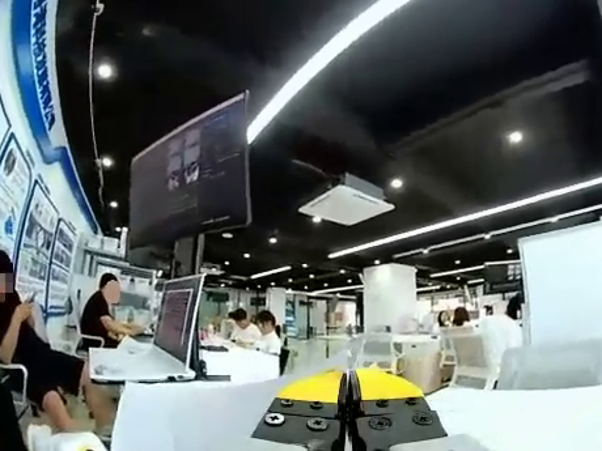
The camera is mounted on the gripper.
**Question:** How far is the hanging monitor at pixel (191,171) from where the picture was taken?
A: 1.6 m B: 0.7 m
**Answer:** B

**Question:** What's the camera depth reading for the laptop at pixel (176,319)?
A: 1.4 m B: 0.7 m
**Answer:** B

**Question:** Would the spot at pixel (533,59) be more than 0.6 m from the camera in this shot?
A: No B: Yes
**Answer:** B

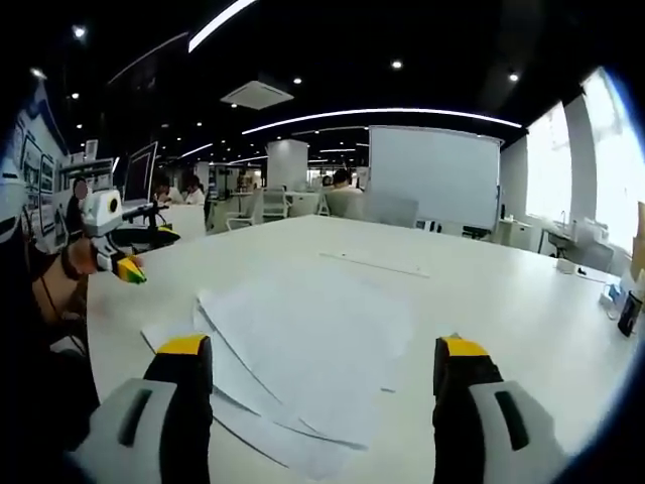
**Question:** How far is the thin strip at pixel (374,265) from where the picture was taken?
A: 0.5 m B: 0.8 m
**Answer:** A

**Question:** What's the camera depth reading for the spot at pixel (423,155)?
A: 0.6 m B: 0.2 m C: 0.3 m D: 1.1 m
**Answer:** D

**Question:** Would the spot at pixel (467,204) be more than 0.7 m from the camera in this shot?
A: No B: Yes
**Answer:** B

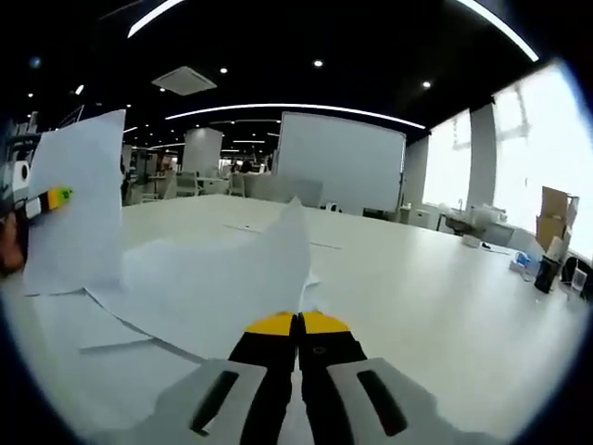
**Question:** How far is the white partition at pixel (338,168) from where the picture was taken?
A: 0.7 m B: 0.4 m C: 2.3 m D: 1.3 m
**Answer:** D

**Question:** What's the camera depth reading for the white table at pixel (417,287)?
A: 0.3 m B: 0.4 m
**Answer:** A

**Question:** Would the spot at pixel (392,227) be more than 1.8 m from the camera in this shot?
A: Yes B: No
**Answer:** B

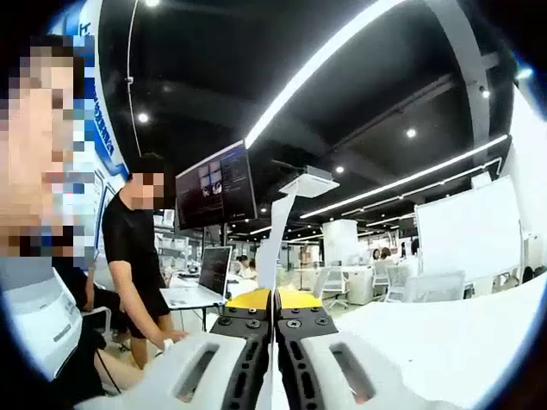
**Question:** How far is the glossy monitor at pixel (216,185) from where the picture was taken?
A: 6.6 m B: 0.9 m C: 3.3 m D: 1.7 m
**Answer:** B

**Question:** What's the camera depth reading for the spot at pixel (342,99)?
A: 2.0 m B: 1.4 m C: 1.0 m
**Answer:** A

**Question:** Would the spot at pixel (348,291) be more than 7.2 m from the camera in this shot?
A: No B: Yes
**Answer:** A

